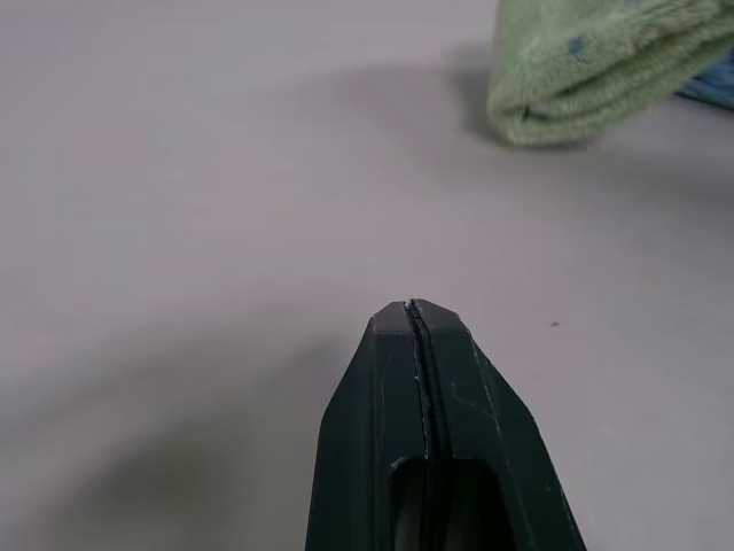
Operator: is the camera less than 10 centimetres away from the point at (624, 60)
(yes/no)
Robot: No.
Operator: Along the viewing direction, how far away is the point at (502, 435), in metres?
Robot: 0.061 metres.
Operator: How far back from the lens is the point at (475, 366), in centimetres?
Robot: 7.0 centimetres.
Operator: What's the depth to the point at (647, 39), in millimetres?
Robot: 171 millimetres.
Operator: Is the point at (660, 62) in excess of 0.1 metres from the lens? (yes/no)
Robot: Yes.
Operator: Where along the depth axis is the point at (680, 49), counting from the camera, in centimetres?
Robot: 17.2 centimetres.
